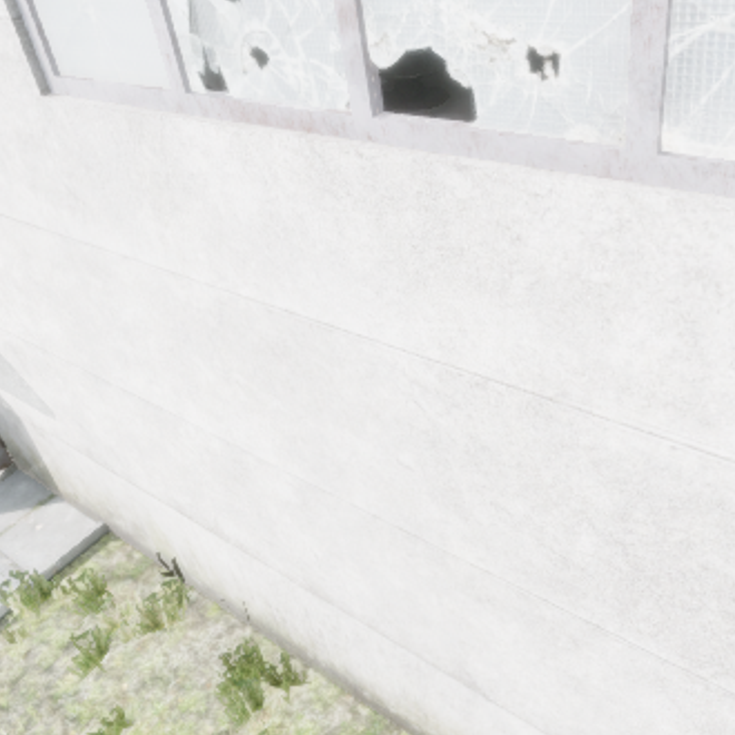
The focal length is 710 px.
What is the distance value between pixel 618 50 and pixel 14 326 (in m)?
16.3

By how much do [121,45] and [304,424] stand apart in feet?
40.9

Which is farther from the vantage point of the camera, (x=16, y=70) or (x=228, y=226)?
(x=16, y=70)

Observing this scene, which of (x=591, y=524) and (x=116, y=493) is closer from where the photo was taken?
(x=591, y=524)

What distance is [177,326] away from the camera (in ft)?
14.8

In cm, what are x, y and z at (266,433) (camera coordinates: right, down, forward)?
(-61, 38, 456)

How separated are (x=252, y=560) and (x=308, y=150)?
393 cm

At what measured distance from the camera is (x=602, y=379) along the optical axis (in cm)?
260

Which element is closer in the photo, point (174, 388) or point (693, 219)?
point (693, 219)

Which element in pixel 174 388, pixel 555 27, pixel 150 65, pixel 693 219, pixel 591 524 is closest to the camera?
pixel 693 219

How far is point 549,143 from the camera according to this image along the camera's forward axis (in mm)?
2239

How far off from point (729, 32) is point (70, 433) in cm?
1630

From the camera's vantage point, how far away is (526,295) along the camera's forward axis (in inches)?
102

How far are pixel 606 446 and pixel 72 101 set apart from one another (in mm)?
3214

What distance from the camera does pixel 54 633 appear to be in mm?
7248

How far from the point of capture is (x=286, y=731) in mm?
6126

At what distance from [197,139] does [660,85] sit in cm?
216

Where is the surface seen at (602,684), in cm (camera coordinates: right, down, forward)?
(123, 161, 377)

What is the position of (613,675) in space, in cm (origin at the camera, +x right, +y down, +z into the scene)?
(125, 153, 366)

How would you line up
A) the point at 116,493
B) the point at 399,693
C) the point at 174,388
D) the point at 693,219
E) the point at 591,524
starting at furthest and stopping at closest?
the point at 116,493 → the point at 399,693 → the point at 174,388 → the point at 591,524 → the point at 693,219

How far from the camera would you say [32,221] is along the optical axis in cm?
496

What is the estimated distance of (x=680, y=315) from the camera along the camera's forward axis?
2232 mm

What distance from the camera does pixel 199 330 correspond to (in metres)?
4.35
